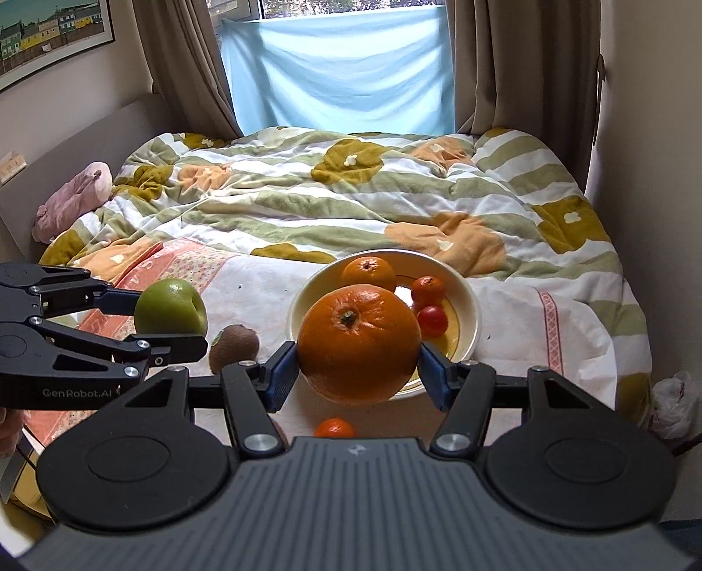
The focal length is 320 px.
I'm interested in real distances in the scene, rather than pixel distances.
Operator: Give me the direct distance from the spot at column 116, row 130 to the spot at column 431, row 266.
Robot: Approximately 156.6 cm
Operator: Check whether the distance from the camera to the spot at column 295, row 194 is below 40 cm.
Robot: No
Operator: Work out how far the spot at column 313, row 17 is from the camera's viewpoint.
Robot: Approximately 116.2 cm
Operator: camera to the spot at column 303, row 125 distance pls
Robot: Approximately 153.2 cm
Operator: Find the distance between the spot at column 431, row 266 and the camera.
Robot: Approximately 37.5 cm
Operator: what depth is the spot at column 116, row 130 at
Robot: Approximately 113.0 cm
Operator: What is the direct line distance between the spot at column 367, row 68 and the spot at column 303, row 125?
Robot: Approximately 44.3 cm
Operator: Which is farther from the spot the photo was taken from, the spot at column 549, row 106 or the spot at column 367, row 68?
Robot: The spot at column 367, row 68
